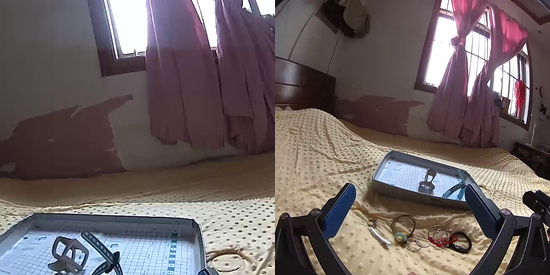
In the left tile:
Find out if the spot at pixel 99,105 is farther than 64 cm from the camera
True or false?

True

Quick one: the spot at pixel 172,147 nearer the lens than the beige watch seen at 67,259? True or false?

False

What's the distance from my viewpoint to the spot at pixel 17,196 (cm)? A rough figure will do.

99 cm

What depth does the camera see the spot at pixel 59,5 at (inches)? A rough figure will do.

50 in

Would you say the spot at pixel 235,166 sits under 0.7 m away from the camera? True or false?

False

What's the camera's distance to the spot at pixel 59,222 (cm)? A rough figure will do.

49 cm

